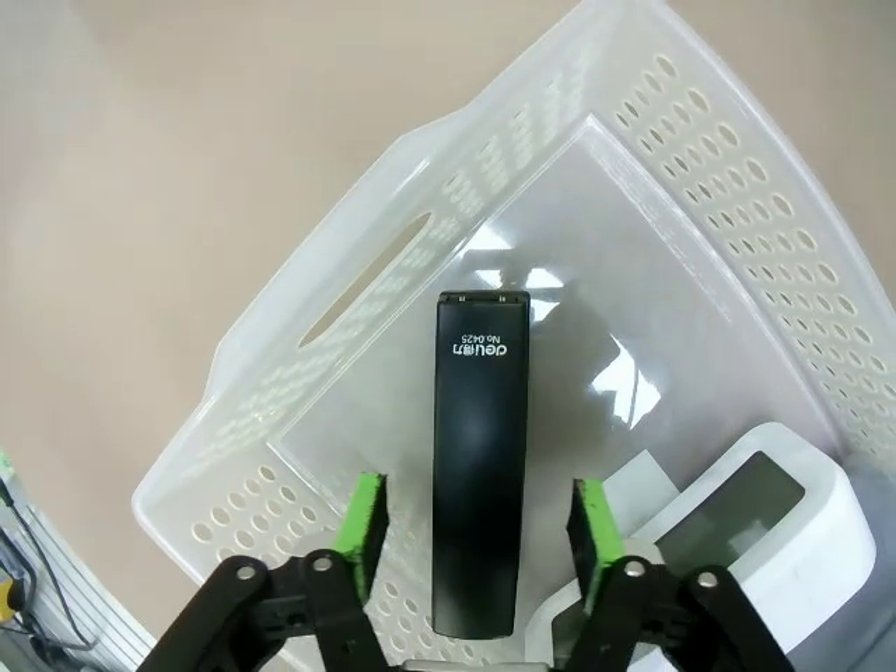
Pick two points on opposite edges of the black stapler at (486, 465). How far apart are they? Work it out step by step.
True span ≈ 2.8 cm
Edge pixels: (432, 464), (523, 466)
Span in pixels = √((523 − 432)² + (466 − 464)²) = 91 px
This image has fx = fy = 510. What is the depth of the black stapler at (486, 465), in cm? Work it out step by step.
Distance = focal length × true span / span in pixels = 510 × 2.8 / 91 = 15.7 cm
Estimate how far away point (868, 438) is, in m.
0.141
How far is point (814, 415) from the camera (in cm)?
16.0
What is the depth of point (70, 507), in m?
0.271
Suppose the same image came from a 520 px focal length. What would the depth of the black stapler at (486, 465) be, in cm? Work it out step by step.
Distance = focal length × true span / span in pixels = 520 × 2.8 / 91 = 16.0 cm
